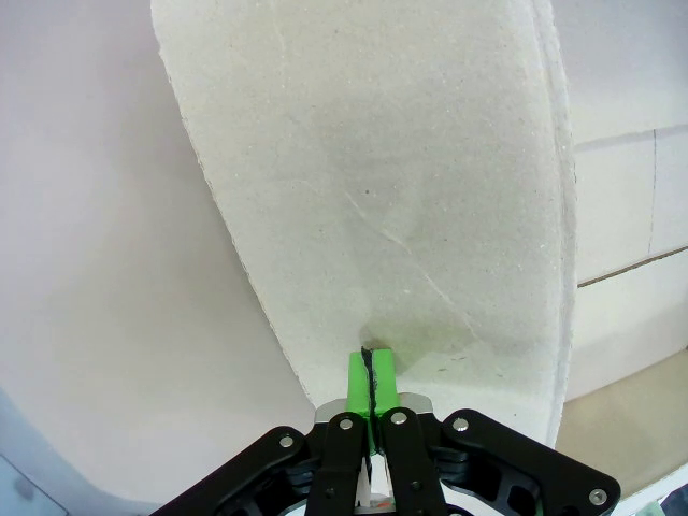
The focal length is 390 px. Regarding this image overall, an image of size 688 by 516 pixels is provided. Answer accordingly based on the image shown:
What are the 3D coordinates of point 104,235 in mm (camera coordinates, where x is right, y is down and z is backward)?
(-143, -16, -205)

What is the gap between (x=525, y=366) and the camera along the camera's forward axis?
0.420 feet

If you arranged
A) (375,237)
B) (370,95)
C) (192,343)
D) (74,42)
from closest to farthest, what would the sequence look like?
(370,95) < (375,237) < (74,42) < (192,343)

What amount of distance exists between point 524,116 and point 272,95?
67 mm

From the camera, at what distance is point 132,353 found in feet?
0.823

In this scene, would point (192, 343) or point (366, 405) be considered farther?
point (192, 343)

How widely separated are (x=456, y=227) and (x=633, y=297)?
8.63 inches

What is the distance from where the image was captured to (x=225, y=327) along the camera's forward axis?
23.7 cm

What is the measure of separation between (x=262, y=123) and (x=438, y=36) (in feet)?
0.175

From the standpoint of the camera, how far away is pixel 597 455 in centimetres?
22.8

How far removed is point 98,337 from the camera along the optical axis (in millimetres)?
244

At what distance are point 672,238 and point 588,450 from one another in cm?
17.1

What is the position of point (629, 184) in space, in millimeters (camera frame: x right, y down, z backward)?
(175, -47, -188)

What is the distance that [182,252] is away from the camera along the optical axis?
0.692ft

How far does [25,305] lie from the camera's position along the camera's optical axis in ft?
0.765

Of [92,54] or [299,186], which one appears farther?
[92,54]

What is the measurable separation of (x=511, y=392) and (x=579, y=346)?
15.6 cm

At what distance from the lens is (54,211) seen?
0.644 ft

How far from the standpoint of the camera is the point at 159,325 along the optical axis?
237mm

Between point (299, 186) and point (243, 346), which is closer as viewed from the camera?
point (299, 186)

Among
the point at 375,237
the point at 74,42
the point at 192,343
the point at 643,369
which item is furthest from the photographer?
the point at 643,369

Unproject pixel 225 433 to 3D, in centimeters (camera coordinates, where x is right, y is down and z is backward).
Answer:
(-9.7, 14.3, -29.3)
